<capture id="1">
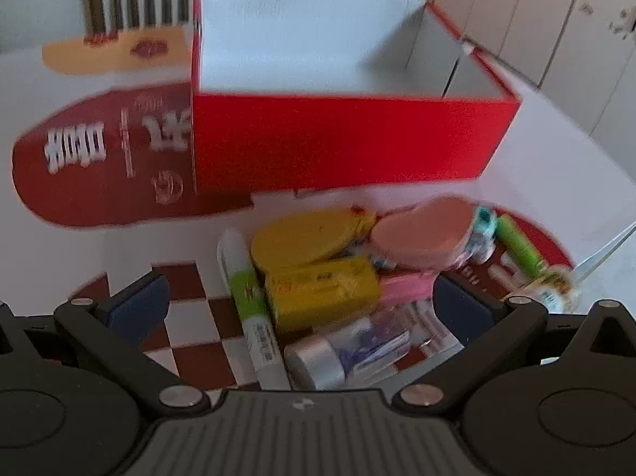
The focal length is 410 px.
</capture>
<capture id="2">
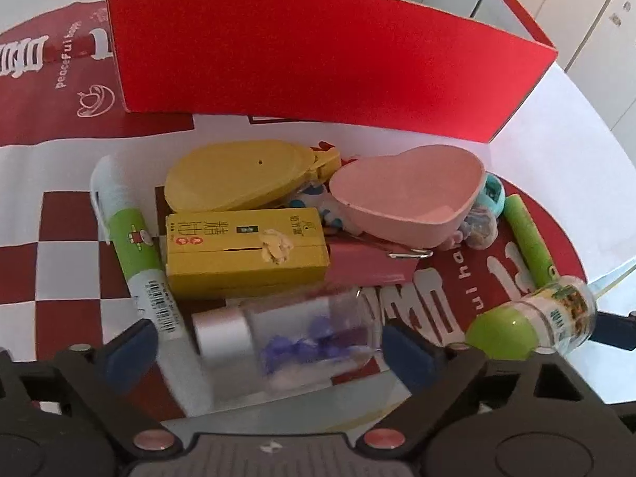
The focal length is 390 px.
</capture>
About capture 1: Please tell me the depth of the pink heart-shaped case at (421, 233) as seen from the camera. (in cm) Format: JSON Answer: {"result_cm": 26.6}
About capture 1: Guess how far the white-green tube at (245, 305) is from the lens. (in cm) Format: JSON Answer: {"result_cm": 24.8}
